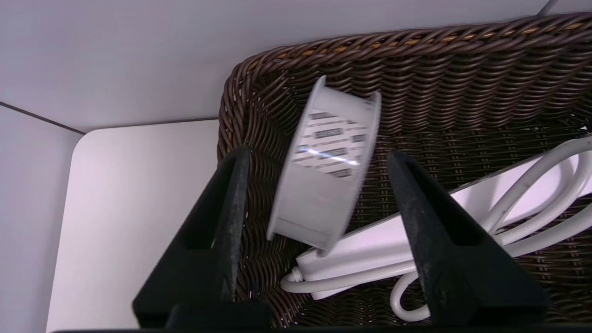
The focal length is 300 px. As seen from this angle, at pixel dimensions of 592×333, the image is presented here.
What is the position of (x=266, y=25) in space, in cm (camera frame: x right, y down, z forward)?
(-1.7, -8.3, 17.3)

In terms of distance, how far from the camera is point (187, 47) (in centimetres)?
19.2

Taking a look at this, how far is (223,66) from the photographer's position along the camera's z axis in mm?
213

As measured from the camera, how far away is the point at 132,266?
28.8cm

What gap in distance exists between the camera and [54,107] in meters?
0.274

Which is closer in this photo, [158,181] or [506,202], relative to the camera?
[506,202]

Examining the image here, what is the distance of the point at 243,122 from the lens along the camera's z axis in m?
0.174

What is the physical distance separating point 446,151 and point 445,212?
0.172 metres

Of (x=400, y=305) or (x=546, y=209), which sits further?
(x=400, y=305)

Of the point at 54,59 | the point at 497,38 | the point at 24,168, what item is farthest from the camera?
the point at 24,168

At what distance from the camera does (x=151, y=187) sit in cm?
30.4

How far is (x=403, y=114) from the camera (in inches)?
8.83

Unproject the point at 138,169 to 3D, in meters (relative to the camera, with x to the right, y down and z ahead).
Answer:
(-0.165, 0.001, 0.311)

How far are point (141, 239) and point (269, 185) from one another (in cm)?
16.8

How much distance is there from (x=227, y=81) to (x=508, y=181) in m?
0.182

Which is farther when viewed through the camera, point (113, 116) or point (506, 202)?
point (113, 116)

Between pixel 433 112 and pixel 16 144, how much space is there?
14.30 inches

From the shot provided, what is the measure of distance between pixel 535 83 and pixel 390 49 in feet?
0.372

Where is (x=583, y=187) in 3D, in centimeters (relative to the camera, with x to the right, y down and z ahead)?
(16.1, 1.0, 16.5)

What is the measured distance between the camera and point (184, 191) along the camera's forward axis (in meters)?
0.297

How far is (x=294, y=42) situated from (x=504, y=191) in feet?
0.519

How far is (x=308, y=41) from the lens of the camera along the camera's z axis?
176 millimetres

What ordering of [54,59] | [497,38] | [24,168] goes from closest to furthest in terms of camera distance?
1. [497,38]
2. [54,59]
3. [24,168]
